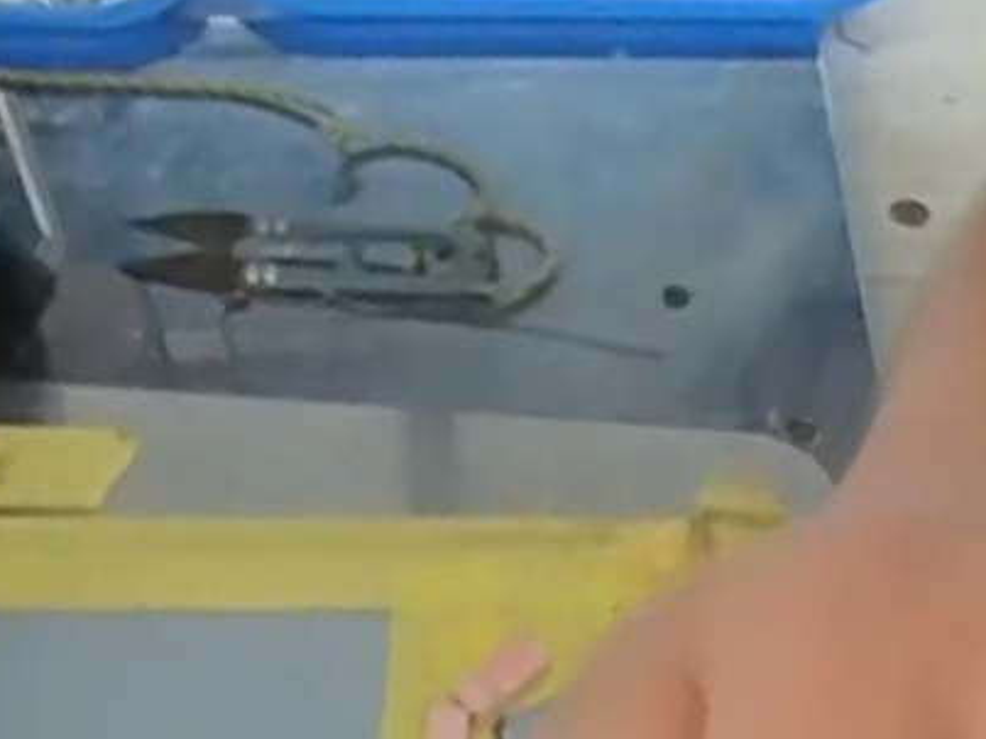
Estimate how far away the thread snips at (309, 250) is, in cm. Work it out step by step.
Edge pixels: (122, 259), (502, 277)
True size ≈ 10.6 cm
Size in pixels = sqrt((502 - 122)^2 + (277 - 259)^2) = 380 px
Focal length ≈ 1550 px
Depth = focal length * true size / size in pixels = 1550 * 10.6 / 380 = 43.2 cm
